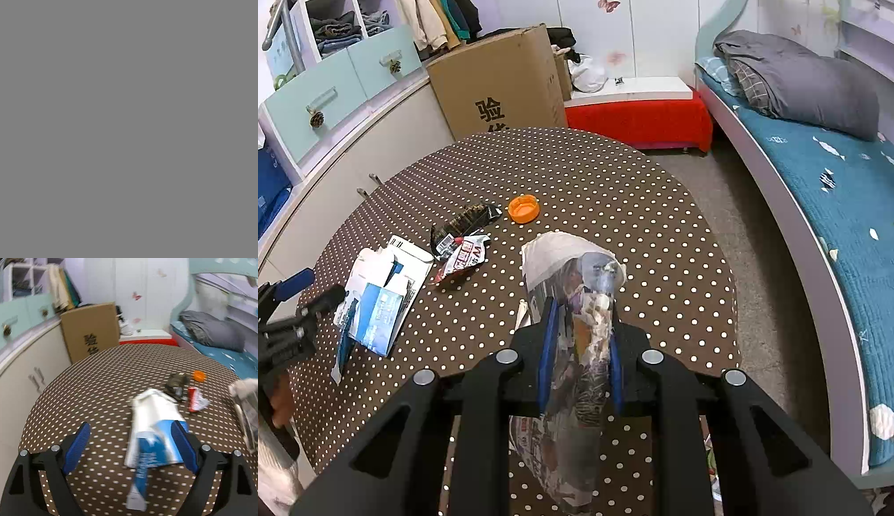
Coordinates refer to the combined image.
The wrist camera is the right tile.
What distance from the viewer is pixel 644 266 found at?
203 millimetres

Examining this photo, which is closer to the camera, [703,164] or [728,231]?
[728,231]

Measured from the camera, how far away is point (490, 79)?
80.2 cm

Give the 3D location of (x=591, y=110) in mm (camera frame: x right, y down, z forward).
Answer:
(71, -722, 1207)

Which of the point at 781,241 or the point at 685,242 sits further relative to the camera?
the point at 781,241

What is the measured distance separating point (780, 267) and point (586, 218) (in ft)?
3.373

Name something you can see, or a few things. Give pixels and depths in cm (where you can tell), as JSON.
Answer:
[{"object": "clear plastic bag", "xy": [579, 363]}, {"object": "red bench", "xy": [641, 119], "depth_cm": 122.3}, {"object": "white paper wad", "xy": [560, 252]}, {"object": "bed", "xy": [853, 213]}, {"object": "orange bottle cap", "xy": [524, 209], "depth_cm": 25.1}, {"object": "tall cardboard box", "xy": [503, 84], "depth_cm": 82.1}]

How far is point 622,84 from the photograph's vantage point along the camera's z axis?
1.246 metres

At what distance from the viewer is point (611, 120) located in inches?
49.06

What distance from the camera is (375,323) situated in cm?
18.8

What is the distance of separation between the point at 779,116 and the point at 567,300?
122.0cm

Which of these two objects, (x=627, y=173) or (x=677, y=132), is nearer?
(x=627, y=173)

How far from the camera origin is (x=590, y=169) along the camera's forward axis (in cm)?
28.7

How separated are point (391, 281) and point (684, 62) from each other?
5.642ft

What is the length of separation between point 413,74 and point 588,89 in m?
0.873

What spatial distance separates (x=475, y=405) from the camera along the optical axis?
0.200 ft

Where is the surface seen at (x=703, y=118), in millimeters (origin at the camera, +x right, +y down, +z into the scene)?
(659, -706, 1163)

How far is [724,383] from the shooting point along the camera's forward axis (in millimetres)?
66
